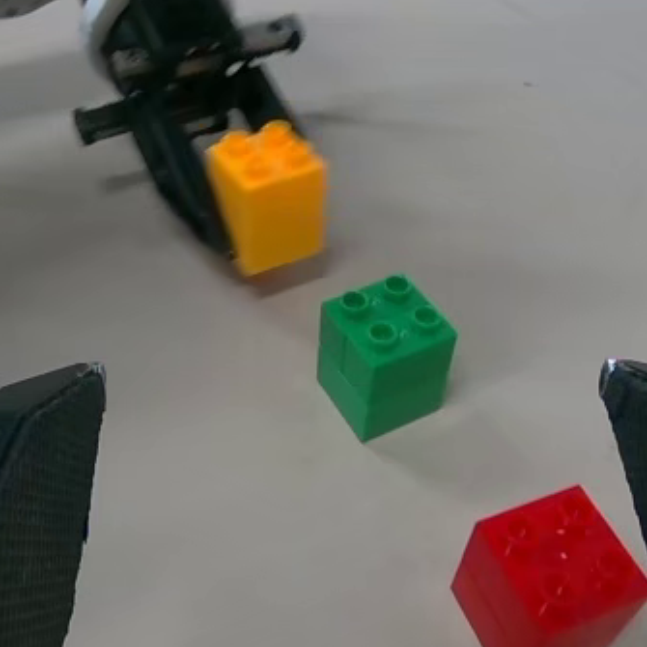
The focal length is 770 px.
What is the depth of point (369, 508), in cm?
22.1
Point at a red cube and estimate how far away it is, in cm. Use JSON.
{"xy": [555, 584], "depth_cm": 17.3}
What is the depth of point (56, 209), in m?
0.320
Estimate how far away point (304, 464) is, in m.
0.232
